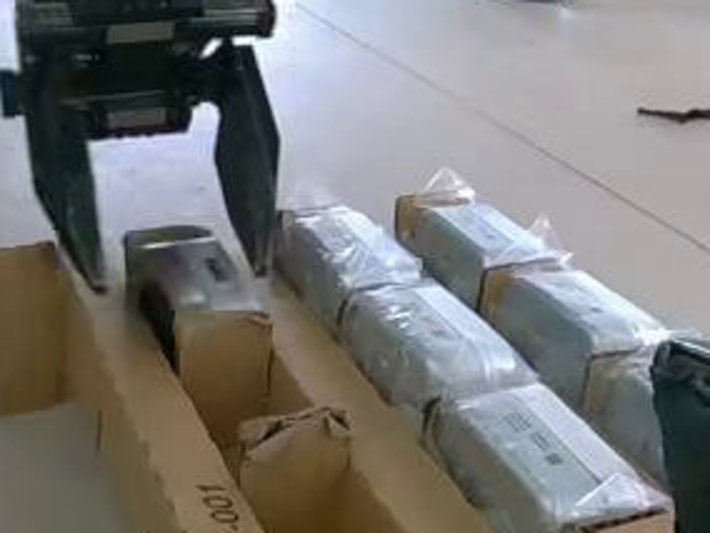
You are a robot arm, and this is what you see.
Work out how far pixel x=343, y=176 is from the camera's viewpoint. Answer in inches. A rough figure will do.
Looks like 18 in.
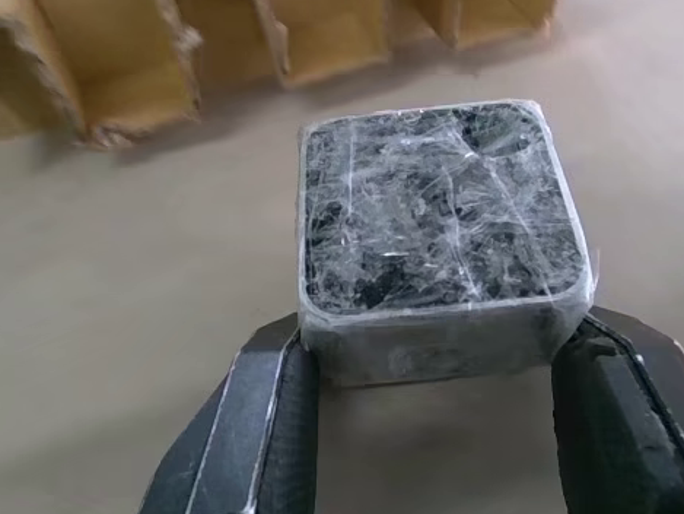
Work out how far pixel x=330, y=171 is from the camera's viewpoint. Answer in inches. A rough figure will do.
Looks like 4 in.
